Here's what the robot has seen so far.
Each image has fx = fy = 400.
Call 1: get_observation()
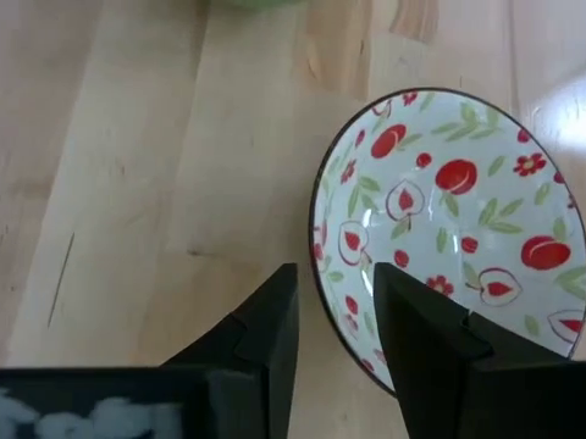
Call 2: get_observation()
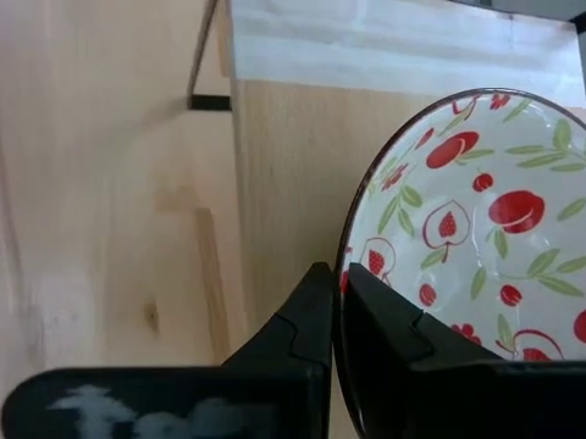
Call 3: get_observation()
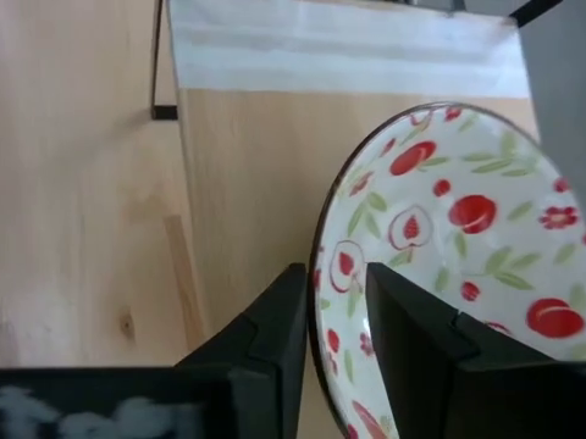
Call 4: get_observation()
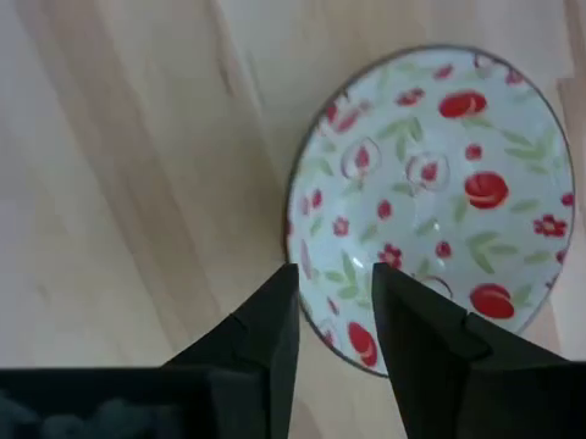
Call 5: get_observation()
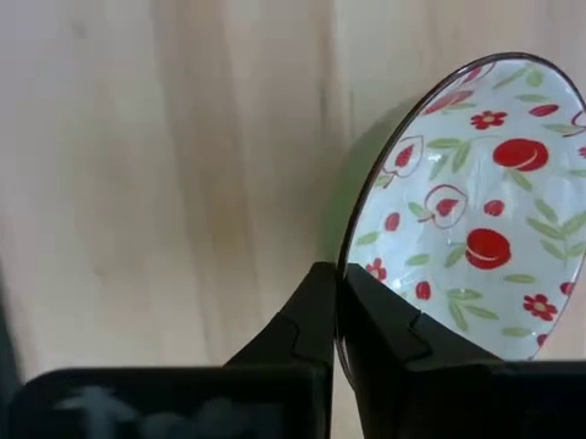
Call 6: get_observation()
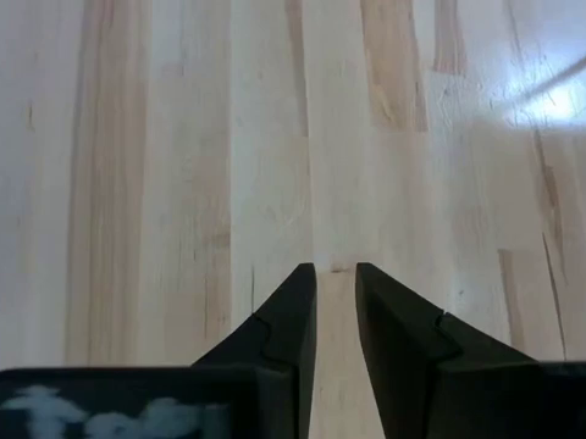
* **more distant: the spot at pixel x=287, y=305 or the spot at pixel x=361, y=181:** the spot at pixel x=361, y=181
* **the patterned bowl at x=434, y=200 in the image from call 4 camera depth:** 0.182 meters
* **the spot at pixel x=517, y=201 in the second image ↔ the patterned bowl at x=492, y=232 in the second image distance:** 0.014 meters
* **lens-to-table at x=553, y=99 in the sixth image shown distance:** 0.311 meters
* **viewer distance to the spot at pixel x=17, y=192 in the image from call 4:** 0.158 meters
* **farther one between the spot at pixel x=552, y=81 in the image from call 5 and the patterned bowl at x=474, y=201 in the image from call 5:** the patterned bowl at x=474, y=201 in the image from call 5
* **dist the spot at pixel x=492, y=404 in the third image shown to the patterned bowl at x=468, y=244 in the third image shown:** 0.118 meters
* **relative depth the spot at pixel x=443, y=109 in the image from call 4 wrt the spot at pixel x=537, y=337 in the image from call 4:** -0.075 meters
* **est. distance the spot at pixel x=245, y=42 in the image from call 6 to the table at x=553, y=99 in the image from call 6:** 0.251 meters
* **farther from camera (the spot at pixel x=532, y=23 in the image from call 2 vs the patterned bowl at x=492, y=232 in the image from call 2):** the spot at pixel x=532, y=23 in the image from call 2
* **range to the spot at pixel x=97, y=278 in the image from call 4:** 0.169 meters
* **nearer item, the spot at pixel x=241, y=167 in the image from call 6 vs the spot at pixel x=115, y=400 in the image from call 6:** the spot at pixel x=115, y=400 in the image from call 6
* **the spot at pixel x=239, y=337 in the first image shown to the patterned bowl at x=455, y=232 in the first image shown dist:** 0.152 meters
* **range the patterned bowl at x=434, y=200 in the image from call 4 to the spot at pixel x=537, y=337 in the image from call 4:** 0.123 meters
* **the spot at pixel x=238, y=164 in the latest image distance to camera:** 0.218 meters
